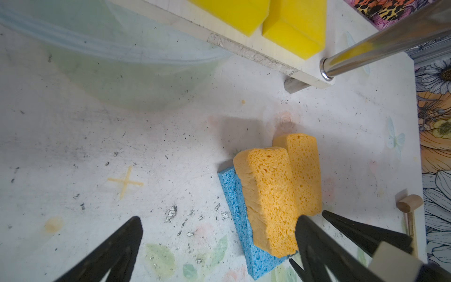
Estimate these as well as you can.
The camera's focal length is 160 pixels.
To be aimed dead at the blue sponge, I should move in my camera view down.
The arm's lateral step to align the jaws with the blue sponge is 2.1 inches right.
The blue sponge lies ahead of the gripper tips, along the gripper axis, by 1.8 inches.
